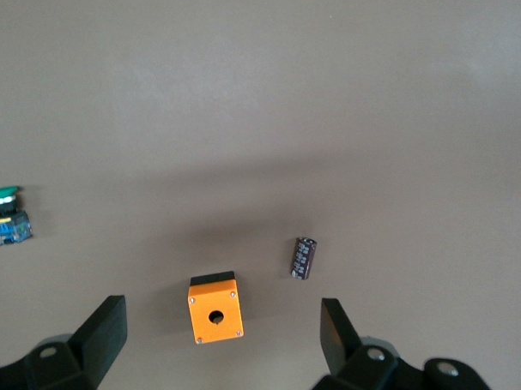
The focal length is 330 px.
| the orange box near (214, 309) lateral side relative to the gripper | left |
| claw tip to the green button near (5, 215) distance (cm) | 43.6 |
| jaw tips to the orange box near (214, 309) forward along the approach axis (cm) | 30.4 |
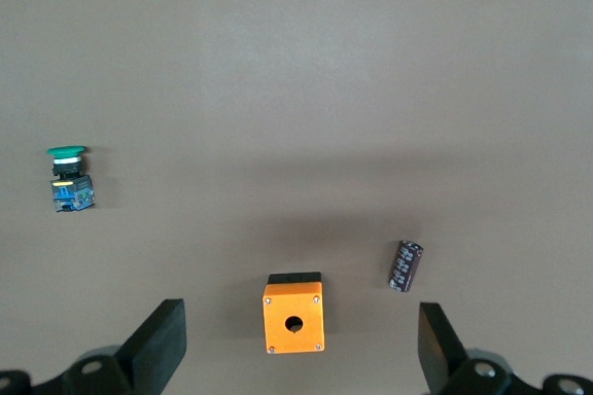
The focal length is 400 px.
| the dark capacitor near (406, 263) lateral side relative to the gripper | right |
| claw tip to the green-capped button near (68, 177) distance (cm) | 44.4 |
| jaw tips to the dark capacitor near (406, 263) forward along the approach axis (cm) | 34.8 |
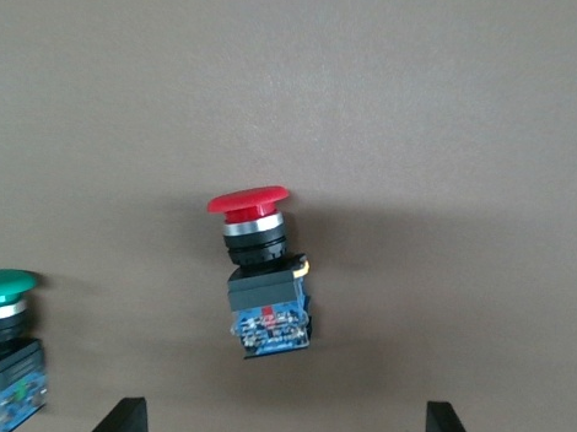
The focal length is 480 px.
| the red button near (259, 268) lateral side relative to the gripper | left |
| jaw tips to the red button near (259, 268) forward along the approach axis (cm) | 6.9 |
